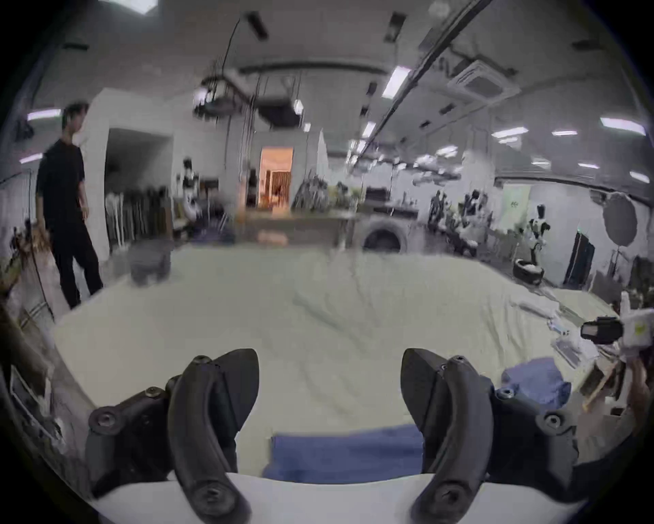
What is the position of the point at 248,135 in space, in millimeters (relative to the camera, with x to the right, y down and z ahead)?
(-2563, -4157, 5128)

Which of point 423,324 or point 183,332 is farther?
point 423,324

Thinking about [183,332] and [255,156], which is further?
[255,156]

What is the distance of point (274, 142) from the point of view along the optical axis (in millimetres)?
5694

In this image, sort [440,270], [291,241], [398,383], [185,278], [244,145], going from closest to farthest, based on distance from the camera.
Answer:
1. [398,383]
2. [185,278]
3. [440,270]
4. [291,241]
5. [244,145]

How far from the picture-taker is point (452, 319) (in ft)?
1.734

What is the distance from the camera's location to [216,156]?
188.81 inches

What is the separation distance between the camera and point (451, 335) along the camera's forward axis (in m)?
0.455

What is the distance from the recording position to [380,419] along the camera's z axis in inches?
9.79

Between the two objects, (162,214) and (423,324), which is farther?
(162,214)

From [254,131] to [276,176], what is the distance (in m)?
1.877

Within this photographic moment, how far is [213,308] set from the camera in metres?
0.467

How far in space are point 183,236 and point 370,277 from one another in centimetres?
381.0

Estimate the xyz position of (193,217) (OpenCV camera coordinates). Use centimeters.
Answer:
(-262.6, -87.8, 315.9)

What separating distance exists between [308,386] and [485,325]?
1.931 feet

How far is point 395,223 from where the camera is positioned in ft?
5.362

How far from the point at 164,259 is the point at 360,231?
4.814 feet

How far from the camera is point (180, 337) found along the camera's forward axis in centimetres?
34.6

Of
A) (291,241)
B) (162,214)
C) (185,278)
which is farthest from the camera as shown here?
(162,214)

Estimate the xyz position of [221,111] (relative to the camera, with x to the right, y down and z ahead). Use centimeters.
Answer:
(-314.6, -447.4, 403.6)

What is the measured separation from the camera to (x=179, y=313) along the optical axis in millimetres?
414

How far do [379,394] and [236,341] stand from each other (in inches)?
12.57

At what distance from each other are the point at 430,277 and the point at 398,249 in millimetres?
944
